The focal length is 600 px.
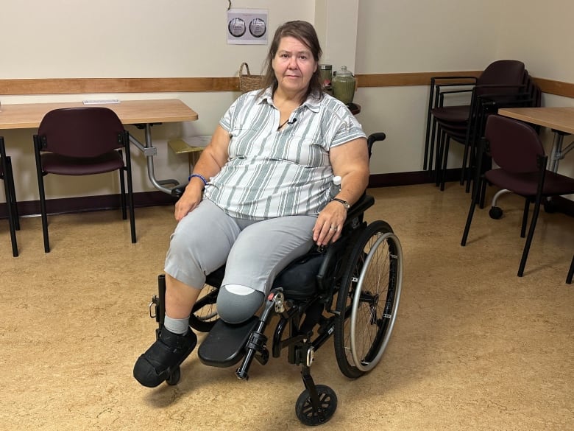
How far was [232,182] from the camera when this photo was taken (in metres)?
2.07

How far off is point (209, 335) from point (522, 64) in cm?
318

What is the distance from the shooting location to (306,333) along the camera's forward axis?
75.9 inches

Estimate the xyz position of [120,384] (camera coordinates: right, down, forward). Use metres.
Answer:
(-0.58, 0.59, 2.09)

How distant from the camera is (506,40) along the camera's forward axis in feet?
14.3

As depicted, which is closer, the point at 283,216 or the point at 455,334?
the point at 283,216

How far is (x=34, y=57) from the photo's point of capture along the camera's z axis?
3424 mm

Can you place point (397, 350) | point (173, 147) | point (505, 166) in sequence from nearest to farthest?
1. point (397, 350)
2. point (505, 166)
3. point (173, 147)

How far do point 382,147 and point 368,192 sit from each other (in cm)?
35

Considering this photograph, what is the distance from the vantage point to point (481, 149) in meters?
3.15

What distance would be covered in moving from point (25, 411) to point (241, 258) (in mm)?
883

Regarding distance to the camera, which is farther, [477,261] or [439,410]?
[477,261]

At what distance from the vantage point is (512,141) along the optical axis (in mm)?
2896

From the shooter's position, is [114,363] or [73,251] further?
[73,251]

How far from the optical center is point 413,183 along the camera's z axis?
450cm

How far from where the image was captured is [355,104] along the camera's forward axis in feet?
12.8

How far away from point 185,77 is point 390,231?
2.10 metres

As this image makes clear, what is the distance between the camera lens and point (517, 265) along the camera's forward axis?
312 cm

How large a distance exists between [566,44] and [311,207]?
2.69m

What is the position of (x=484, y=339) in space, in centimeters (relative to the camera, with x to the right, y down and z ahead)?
(81, 50, 244)

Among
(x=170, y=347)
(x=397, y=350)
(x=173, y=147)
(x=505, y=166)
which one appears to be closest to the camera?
(x=170, y=347)

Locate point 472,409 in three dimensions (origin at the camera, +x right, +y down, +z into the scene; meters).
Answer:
(0.62, 0.65, 2.01)

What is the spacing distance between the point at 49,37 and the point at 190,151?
3.36ft
